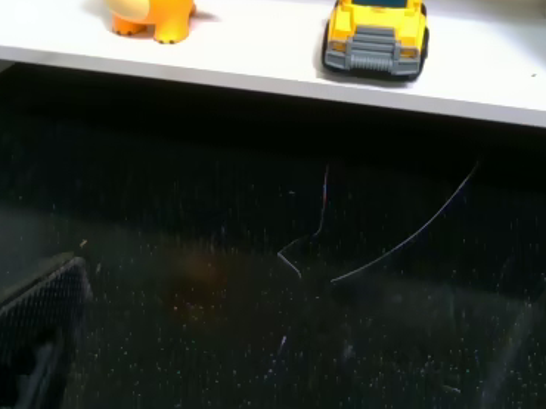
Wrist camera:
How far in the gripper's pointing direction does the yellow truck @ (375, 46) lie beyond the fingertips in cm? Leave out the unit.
19.5
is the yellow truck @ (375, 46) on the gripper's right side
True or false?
True.
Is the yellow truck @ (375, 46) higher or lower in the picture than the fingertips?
Higher.
